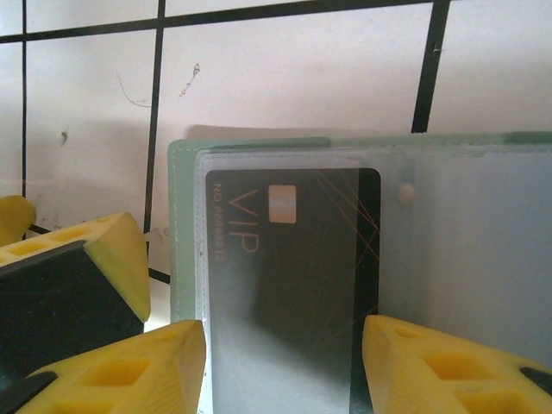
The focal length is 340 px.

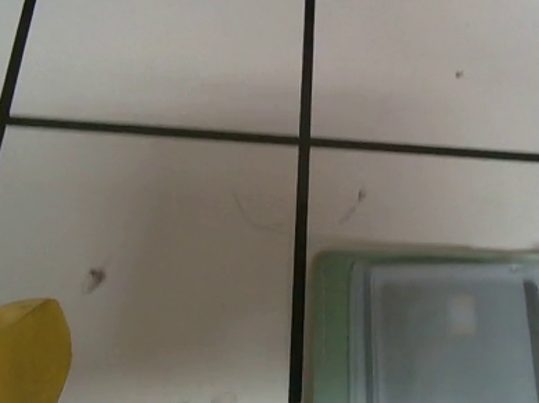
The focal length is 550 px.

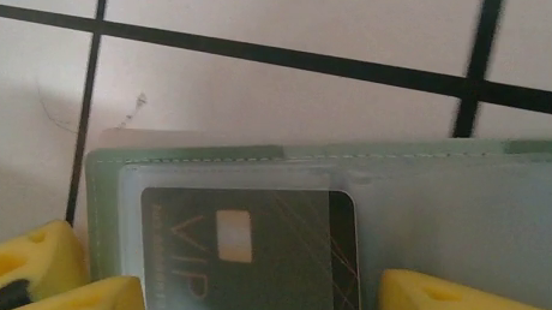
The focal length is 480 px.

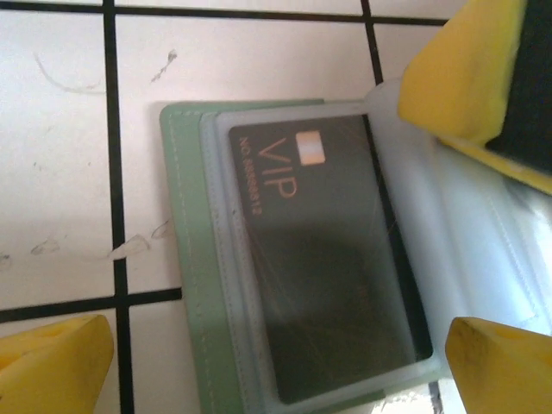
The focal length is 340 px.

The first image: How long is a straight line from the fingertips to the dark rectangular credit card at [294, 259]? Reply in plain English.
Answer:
About 0.9 in straight-line.
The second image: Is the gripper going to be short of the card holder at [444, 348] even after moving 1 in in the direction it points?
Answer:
yes
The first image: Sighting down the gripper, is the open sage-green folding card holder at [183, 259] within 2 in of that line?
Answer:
yes
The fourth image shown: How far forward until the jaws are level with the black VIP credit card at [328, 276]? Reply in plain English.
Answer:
Approx. 0.7 in.
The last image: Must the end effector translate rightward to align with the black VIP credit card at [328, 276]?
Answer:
yes
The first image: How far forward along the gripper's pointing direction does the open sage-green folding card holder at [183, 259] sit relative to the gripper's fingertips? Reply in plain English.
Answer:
About 1.6 in.
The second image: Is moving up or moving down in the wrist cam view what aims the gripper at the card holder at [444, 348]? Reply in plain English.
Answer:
Down from the camera's view.
